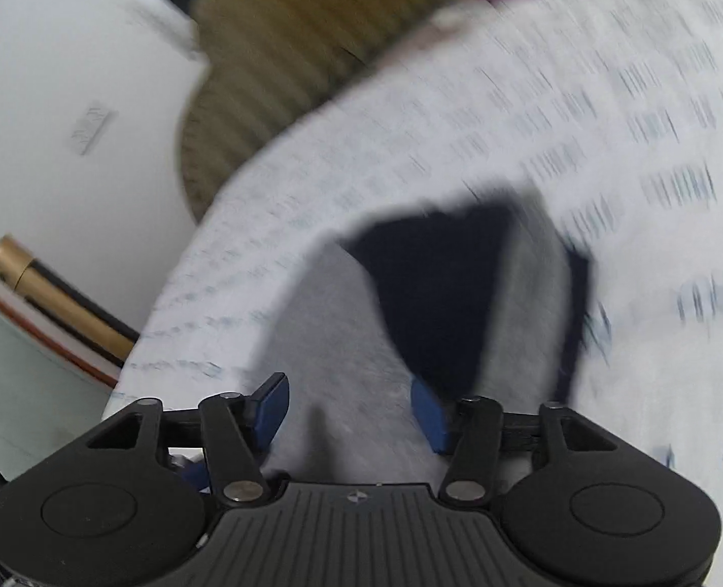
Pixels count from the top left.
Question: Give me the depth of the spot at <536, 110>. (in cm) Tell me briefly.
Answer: Somewhere near 25.7 centimeters.

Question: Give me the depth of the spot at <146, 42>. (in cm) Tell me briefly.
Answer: Somewhere near 81.3 centimeters.

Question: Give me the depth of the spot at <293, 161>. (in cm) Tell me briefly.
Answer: Somewhere near 63.8 centimeters.

